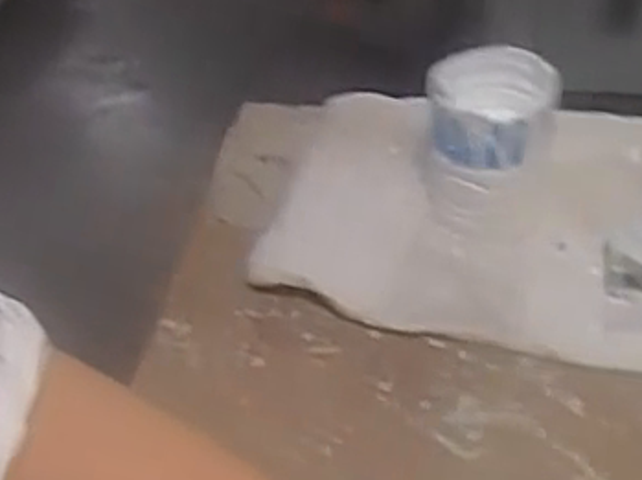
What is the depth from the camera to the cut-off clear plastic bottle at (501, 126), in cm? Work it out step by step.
Edge pixels: (476, 46), (476, 230)
True size parallel to the image plane: about 10.0 cm
Size in the image = 230 - 46 = 184 px
Focal length: about 1180 px
Depth = focal length * true size / size in the image = 1180 * 10.0 / 184 = 64.1 cm
